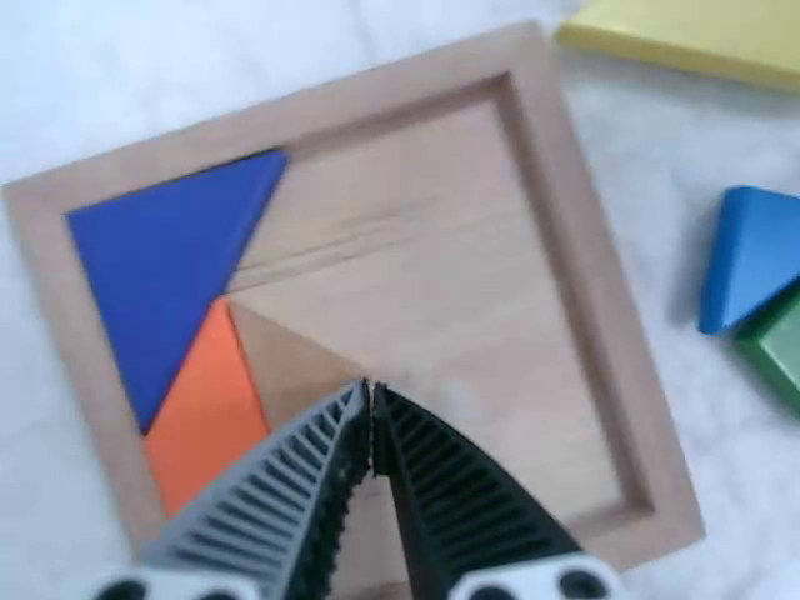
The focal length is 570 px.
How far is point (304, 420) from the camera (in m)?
0.114
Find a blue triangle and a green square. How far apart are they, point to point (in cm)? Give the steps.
Blue triangle: at (756, 246), depth: about 12.9 cm
Green square: at (768, 340), depth: about 13.1 cm
Gap in the image plane: about 2.2 cm
Depth gap = 13.1 - 12.9 = 0.2 cm
Straight-line distance = sqrt(gap in the image plane^2 + depth gap^2) = sqrt(2.2^2 + 0.2^2) = 2.2 cm
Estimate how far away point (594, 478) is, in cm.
13.8
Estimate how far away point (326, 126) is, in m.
0.125
